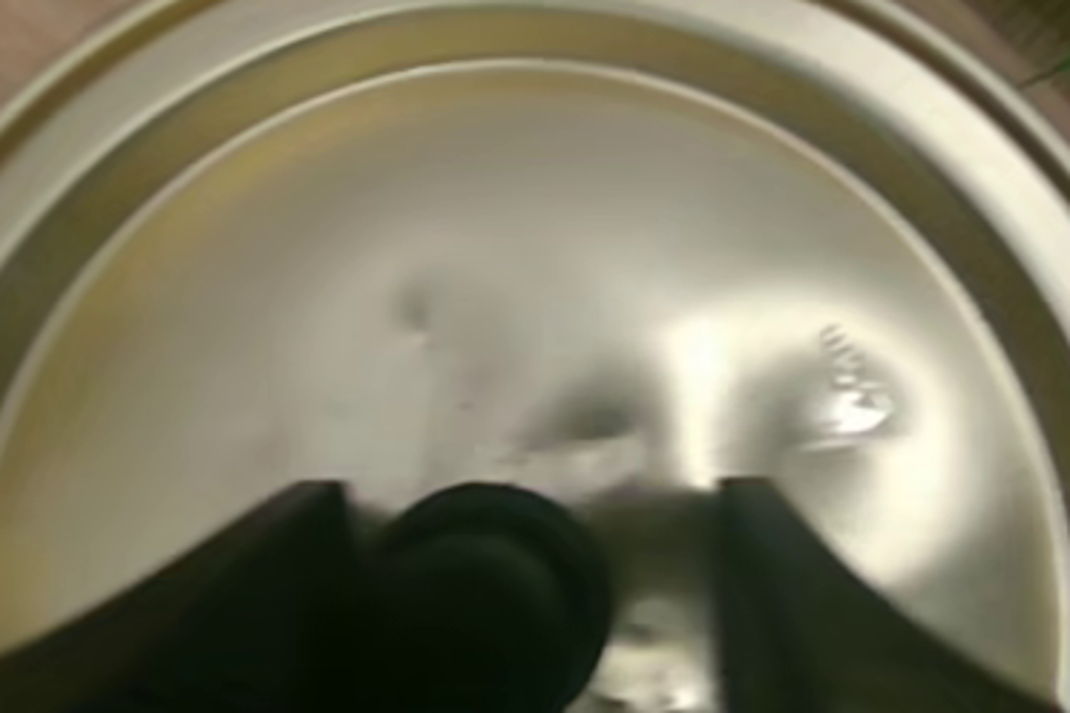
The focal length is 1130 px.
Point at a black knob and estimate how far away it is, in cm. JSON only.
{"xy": [470, 639], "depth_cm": 10.1}
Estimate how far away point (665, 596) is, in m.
0.120
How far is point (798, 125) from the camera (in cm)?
13.8
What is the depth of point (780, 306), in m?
0.134
